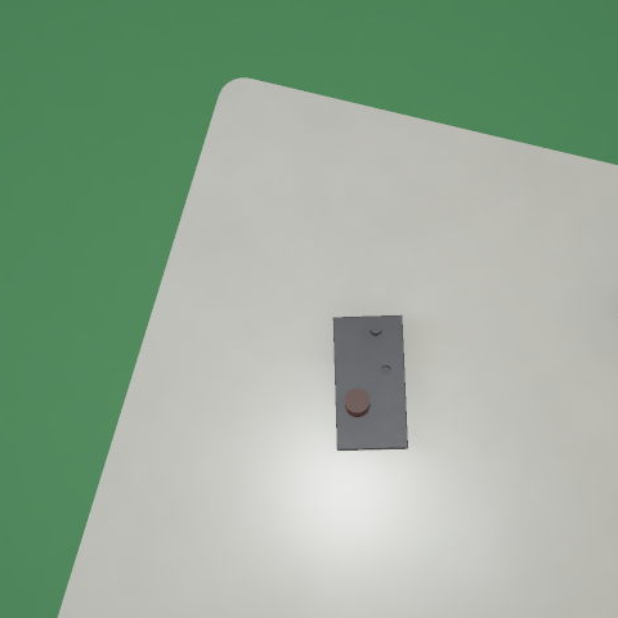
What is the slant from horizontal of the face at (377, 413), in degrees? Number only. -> 0
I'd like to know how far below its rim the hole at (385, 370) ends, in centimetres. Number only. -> 0.5
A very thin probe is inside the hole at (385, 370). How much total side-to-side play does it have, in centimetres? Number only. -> 0.6
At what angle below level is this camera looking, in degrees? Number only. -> 78
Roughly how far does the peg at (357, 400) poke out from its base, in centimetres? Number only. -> 2.6
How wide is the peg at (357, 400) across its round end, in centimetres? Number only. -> 1.5
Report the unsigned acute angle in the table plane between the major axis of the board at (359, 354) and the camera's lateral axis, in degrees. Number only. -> 89
